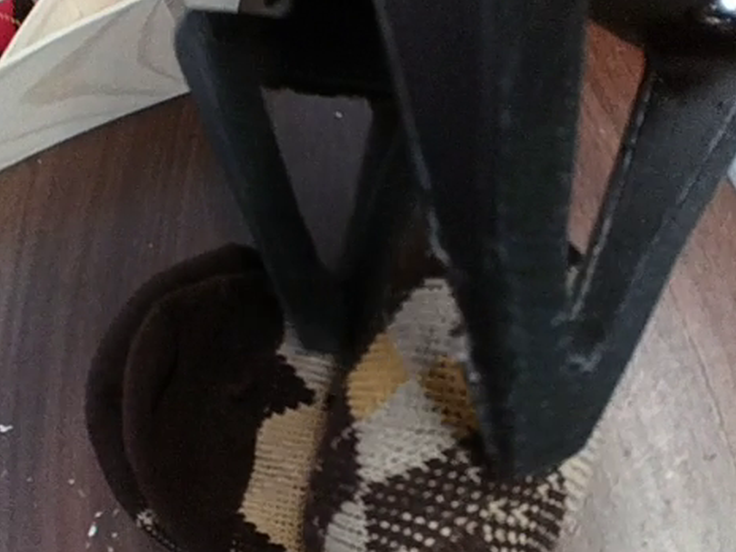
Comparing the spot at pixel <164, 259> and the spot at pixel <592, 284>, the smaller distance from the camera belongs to the spot at pixel <592, 284>.
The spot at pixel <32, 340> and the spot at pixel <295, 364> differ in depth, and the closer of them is the spot at pixel <295, 364>.
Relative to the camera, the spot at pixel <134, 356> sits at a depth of 11.1cm.
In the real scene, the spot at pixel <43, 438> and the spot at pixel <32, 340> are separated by 3.8cm, point to point.
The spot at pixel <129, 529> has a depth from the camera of 12.2cm.
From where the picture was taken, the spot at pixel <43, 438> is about 14.2cm away.
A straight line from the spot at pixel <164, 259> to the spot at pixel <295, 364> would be 7.2cm long.
